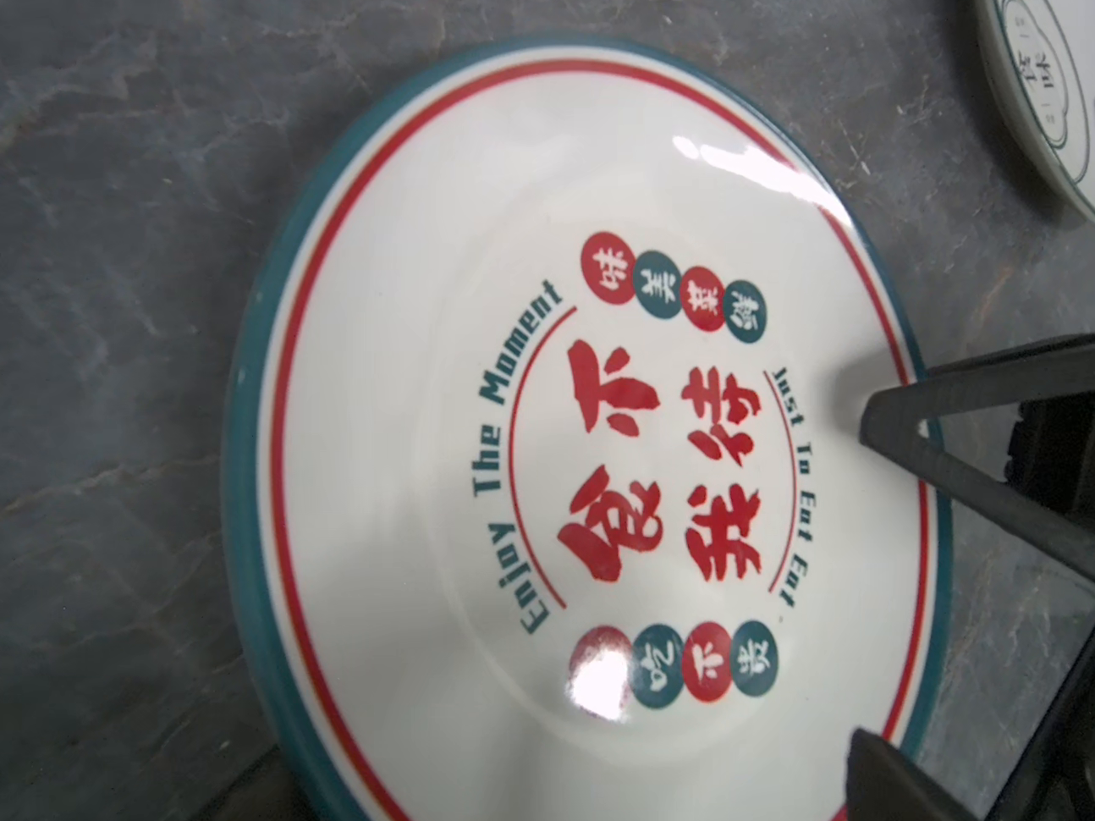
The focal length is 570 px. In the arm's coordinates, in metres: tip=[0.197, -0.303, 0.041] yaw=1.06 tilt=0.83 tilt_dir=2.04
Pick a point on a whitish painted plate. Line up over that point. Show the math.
Whitish painted plate: pixel (587, 571)
Going straight down, the gripper lands at: (515, 724)
Gap right in the picture ≈ 0.020 m
Gap up in the picture ≈ 0.027 m
Picture right, in the arm's axes = (cos(yaw), sin(yaw)) = (cos(1.06), sin(1.06)) = (0.489, 0.872)
Picture up, in the arm's axes = (-sin(yaw), cos(yaw)) = (-0.872, 0.489)
Move = gap right * picture right + gap up * picture up = 0.020 * (0.489, 0.872) + 0.027 * (-0.872, 0.489) = (-0.014, 0.031) m
Target = tip + move = (0.197, -0.303) + (-0.014, 0.031) = (0.183, -0.272) m
Distance to move = sqrt((-0.014)^2 + 0.031^2) = 0.034 m
Lined up before moving (within 0.02 m)? 0.034 >= 0.02, so no
